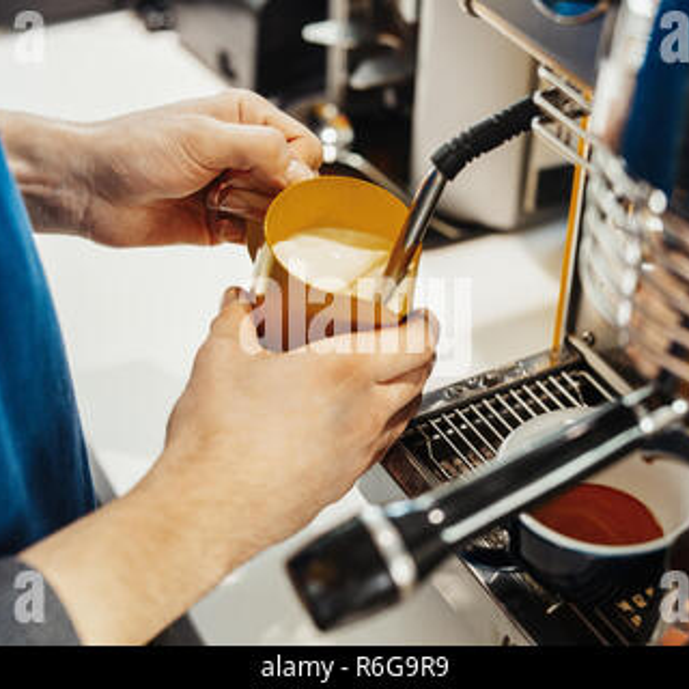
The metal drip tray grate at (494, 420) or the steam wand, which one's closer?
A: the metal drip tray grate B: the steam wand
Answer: B
